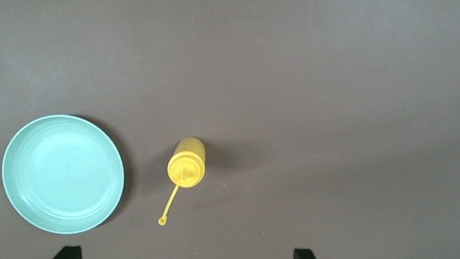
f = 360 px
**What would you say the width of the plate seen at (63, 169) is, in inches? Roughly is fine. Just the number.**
8

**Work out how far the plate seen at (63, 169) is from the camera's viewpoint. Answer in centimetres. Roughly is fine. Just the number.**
59

